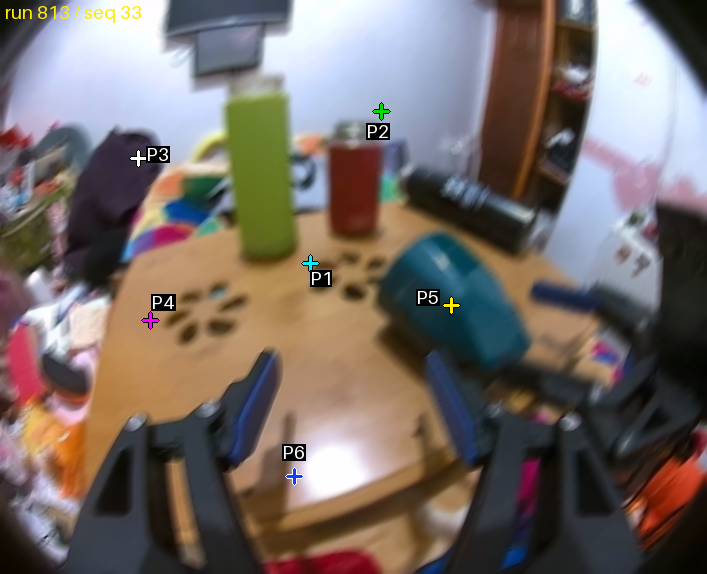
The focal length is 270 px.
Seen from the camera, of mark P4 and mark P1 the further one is mark P1.
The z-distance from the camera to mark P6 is 11.3 centimetres.
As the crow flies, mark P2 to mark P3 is 163.4 centimetres.
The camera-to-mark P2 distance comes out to 167.4 centimetres.
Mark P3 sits 59.5 centimetres from the camera.
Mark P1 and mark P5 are 16.4 centimetres apart.
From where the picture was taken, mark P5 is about 13.4 centimetres away.
